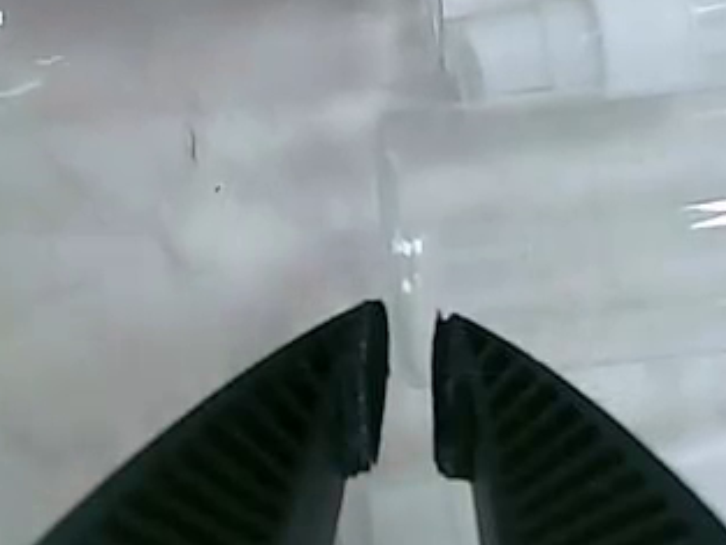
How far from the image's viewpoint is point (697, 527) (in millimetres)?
97

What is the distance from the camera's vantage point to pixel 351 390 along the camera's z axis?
0.128m

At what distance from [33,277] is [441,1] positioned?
0.095 m

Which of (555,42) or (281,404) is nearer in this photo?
(281,404)

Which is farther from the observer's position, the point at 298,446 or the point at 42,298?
the point at 42,298

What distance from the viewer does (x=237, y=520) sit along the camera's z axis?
0.102 metres

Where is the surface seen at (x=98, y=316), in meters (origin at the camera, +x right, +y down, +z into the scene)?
(-0.047, 0.008, 0.192)

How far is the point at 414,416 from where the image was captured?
0.570 feet

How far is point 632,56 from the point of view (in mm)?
192

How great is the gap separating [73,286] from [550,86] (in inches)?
3.74

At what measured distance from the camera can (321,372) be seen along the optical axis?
0.423ft

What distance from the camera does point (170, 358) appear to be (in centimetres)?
18.7

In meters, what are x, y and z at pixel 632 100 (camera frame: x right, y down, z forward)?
(0.050, -0.032, 0.191)

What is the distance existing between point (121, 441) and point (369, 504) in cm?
4.4

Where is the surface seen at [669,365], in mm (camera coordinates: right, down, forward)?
(52, 16, 174)

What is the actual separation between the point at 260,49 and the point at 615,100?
72 mm

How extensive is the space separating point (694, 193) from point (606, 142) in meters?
0.018

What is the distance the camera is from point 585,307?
17.8 centimetres

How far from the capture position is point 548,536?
3.97 inches

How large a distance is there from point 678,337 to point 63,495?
0.106 m
